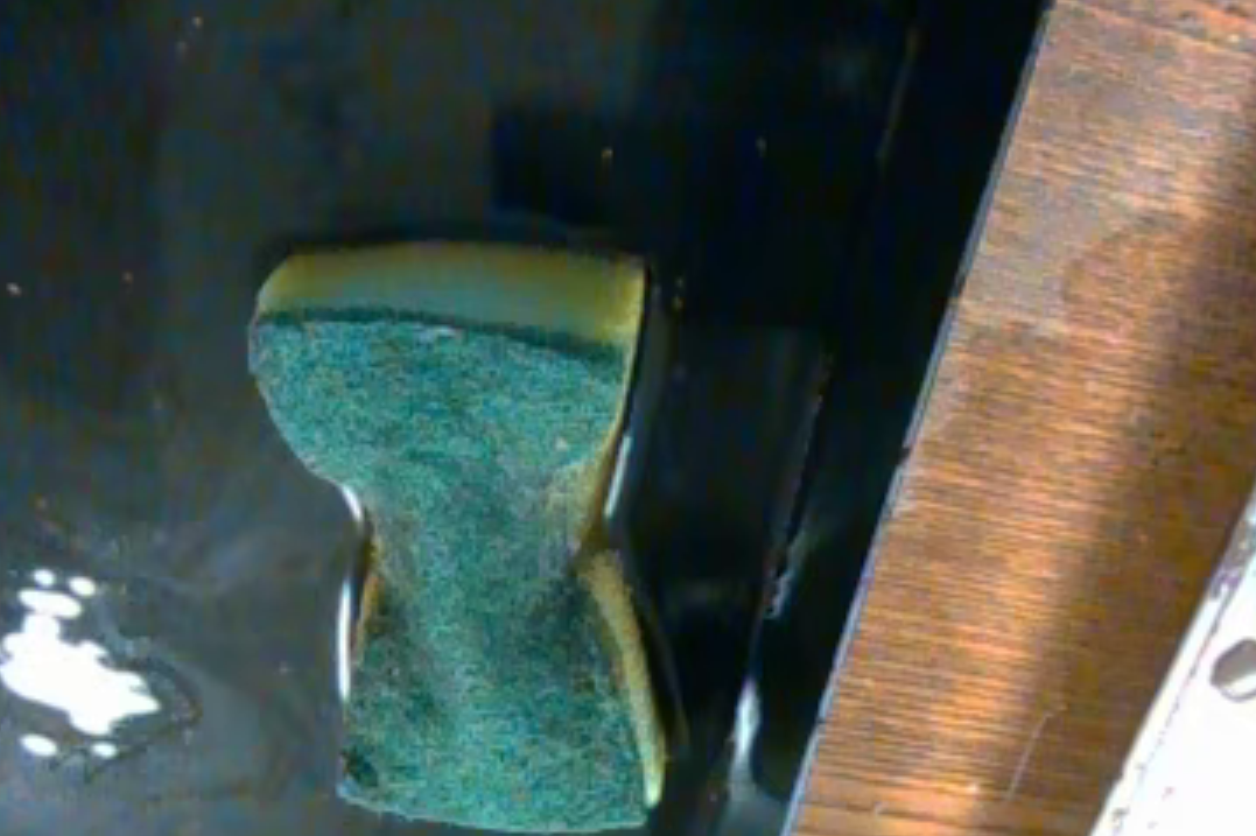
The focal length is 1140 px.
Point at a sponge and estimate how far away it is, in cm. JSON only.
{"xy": [439, 348], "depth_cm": 15.3}
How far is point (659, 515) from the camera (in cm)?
19.7
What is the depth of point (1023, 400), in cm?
18.8
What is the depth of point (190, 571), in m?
0.206
